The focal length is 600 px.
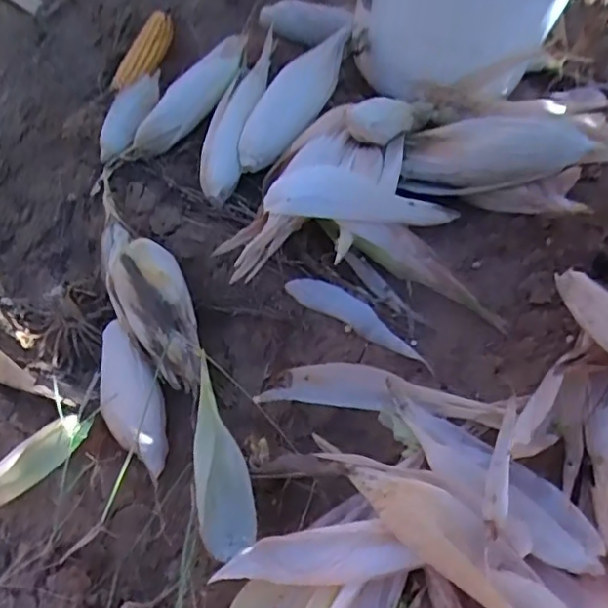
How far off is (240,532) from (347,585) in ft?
0.426

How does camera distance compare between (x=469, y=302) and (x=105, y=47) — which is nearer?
(x=469, y=302)

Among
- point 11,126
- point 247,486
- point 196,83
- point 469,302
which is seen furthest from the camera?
point 11,126

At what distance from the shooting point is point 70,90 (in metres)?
0.821

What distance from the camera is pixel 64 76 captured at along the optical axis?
84.8 centimetres

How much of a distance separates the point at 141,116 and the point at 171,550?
522mm

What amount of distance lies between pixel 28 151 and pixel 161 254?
28.3 centimetres

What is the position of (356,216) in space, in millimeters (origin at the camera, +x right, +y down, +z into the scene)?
(52, -87, 598)

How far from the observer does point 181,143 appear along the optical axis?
78.9 centimetres

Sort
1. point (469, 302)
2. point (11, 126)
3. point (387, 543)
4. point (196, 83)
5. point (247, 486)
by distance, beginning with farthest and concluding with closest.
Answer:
1. point (11, 126)
2. point (196, 83)
3. point (469, 302)
4. point (247, 486)
5. point (387, 543)

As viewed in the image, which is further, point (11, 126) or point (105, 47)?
point (105, 47)

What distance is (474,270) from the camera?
2.195 feet

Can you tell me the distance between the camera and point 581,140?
25.15 inches

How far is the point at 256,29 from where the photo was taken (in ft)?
2.830

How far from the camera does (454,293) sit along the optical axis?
63.7cm

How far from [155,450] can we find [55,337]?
179mm

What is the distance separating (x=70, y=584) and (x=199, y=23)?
0.753 meters

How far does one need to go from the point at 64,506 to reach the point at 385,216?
16.51 inches

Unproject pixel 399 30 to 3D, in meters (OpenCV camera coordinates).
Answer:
(0.096, -0.275, 0.612)

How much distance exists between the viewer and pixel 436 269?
633 mm

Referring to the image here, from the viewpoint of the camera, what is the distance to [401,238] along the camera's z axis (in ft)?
2.044

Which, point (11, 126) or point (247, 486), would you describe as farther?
point (11, 126)

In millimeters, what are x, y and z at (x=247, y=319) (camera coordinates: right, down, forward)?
(-61, 17, 655)
